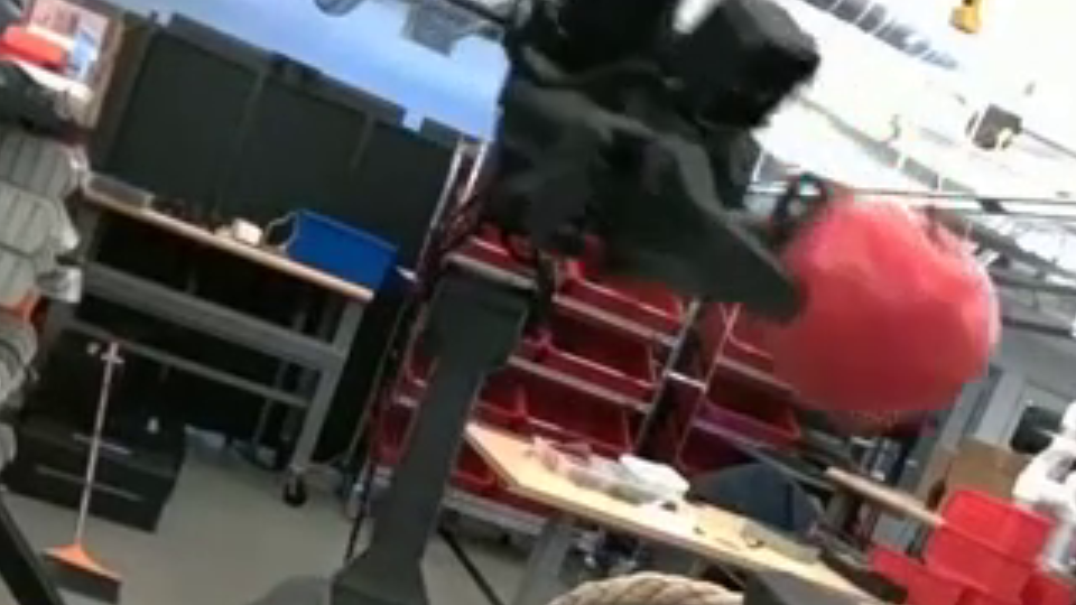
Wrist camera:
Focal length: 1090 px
Planning a pinch grasp: is the large red apple @ (879, 307) narrower than the 0.035 m finger gap? (Y/N) N
